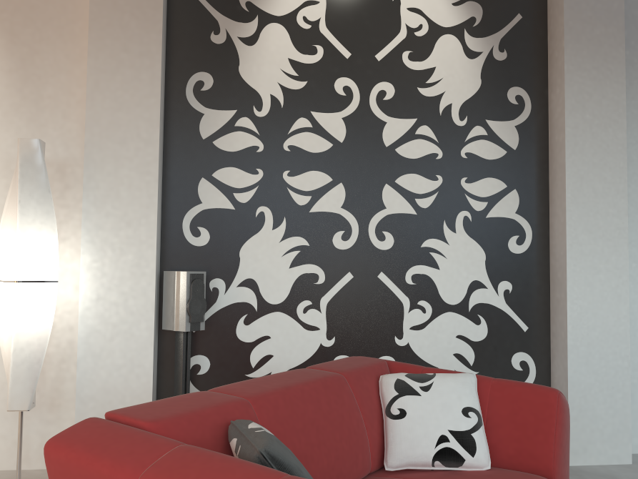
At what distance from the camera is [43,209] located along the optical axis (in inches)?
126

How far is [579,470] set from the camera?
145 inches

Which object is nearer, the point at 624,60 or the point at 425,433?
the point at 425,433

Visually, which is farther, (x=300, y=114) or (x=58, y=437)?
(x=300, y=114)

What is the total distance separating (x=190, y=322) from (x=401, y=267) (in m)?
1.31

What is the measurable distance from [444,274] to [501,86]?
4.10 feet

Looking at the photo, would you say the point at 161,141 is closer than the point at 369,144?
Yes

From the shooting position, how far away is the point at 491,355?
3926mm

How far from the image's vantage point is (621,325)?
384 centimetres

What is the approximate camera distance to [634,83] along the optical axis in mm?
4142

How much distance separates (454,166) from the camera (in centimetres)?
395

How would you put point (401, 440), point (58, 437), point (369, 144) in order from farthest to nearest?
1. point (369, 144)
2. point (401, 440)
3. point (58, 437)

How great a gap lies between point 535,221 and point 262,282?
1.76m

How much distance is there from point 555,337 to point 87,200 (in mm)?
2879

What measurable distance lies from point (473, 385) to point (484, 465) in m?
0.31

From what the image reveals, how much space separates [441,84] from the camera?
3959mm

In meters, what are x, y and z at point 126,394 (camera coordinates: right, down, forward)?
(-1.04, 0.84, 3.42)

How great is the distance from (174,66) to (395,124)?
137 cm

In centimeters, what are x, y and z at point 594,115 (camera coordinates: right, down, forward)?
(168, -76, 387)

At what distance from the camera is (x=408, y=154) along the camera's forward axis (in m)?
3.91

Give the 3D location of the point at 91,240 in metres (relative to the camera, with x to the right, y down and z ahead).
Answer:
(-1.24, 0.01, 3.43)

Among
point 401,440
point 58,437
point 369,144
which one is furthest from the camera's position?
point 369,144

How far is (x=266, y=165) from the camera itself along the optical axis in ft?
12.4
